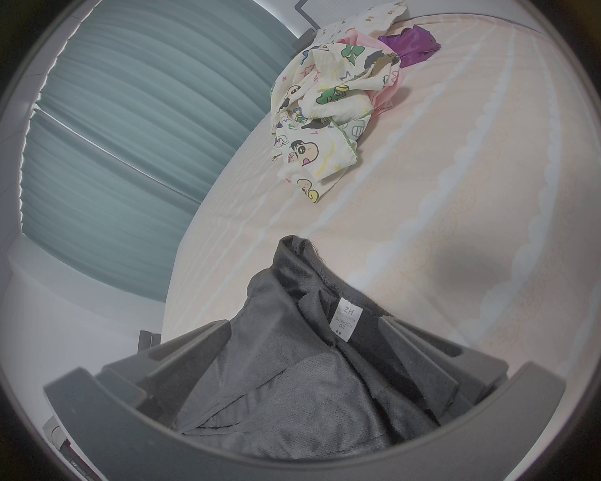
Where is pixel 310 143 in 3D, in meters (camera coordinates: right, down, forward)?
(0.012, -0.112, 0.171)

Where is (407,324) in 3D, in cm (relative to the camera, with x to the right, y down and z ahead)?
(5.5, 4.3, 6.8)

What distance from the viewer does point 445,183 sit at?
95 mm

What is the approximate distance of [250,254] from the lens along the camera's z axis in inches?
9.68

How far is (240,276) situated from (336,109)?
0.26 metres

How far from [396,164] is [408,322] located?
13.6 cm

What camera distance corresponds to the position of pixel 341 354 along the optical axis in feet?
0.32

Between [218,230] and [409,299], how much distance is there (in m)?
0.45

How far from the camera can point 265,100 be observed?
1.10m

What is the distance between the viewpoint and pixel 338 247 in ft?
0.47

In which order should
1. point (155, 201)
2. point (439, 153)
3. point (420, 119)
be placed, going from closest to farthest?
1. point (439, 153)
2. point (420, 119)
3. point (155, 201)

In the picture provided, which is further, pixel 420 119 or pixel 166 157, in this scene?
pixel 166 157

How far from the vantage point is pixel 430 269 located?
8.7 cm

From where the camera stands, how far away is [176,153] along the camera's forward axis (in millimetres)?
1046

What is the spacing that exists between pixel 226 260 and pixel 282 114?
29.0cm

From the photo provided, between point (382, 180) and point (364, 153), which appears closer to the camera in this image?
point (382, 180)

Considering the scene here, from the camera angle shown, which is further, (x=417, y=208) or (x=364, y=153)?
(x=364, y=153)

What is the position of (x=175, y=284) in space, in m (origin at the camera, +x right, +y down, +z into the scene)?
(-0.622, 0.218, 0.667)

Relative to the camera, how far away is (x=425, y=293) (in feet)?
0.28

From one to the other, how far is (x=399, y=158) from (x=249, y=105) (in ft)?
4.93

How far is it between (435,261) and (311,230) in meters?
0.12

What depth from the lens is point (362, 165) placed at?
16.1 cm

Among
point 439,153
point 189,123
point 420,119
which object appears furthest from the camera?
point 189,123
